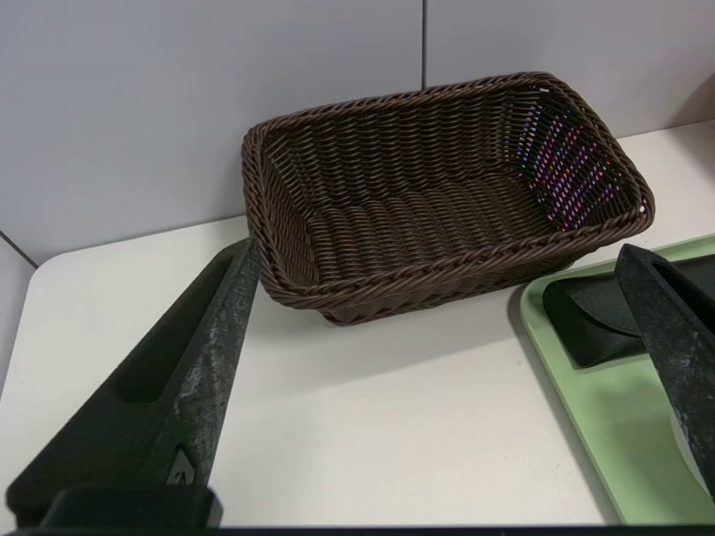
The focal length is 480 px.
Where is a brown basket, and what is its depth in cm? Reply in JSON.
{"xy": [436, 192], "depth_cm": 49.2}
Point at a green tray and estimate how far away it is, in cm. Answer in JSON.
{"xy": [612, 393], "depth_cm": 36.7}
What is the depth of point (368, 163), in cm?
46.0
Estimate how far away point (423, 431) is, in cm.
35.7
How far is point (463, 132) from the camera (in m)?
0.466
